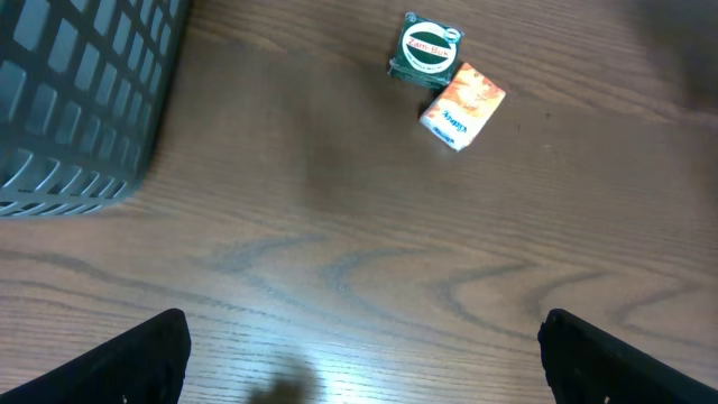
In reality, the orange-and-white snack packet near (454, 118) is 5.1 cm wide.
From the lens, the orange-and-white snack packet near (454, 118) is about 35.4 cm away.
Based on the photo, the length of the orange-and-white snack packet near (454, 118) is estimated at 7.4 cm.
